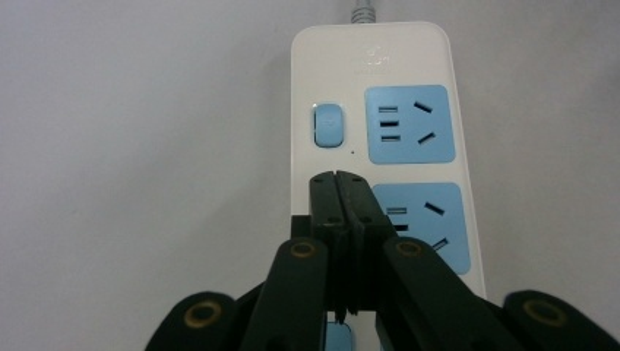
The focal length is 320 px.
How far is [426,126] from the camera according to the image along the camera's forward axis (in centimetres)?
12.6

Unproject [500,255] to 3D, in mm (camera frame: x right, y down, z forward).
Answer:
(84, 35, 138)

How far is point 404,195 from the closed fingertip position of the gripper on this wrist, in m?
0.026

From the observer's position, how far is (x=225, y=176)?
15.6 centimetres

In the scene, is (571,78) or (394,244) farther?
(571,78)

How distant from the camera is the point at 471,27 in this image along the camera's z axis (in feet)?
0.565

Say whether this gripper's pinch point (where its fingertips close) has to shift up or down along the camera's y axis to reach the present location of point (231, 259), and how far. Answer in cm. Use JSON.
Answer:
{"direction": "down", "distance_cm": 3.2}

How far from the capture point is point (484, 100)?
0.159 m

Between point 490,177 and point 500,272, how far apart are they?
4.3cm

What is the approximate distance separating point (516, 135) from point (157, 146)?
18.0 centimetres

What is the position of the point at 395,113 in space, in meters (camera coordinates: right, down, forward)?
(0.035, -0.025, 0.129)

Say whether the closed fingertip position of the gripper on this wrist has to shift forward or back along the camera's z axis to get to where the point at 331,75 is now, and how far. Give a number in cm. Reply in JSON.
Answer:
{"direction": "forward", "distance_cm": 2.4}

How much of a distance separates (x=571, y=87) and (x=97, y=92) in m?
0.250

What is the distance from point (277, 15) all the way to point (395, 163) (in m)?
0.117

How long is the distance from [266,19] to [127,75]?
0.084 meters

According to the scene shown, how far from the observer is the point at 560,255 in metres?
0.136

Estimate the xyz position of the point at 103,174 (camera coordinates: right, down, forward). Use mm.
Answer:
(-104, 0, 160)

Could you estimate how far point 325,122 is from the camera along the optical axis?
0.129 m

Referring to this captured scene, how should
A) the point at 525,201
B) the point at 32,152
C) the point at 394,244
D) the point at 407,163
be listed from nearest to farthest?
1. the point at 394,244
2. the point at 407,163
3. the point at 525,201
4. the point at 32,152

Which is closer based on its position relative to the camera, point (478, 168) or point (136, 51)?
point (478, 168)

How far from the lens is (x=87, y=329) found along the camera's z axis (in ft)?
0.459

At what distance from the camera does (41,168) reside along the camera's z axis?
0.162 metres

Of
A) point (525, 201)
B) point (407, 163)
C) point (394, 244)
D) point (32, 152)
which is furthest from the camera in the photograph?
point (32, 152)

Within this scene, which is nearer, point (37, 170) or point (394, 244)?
point (394, 244)

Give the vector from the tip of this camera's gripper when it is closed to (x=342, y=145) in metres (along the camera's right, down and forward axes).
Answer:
(0.003, -0.018, 0.015)

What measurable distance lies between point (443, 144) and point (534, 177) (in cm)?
5.9

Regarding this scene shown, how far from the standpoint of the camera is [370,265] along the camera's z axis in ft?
0.247
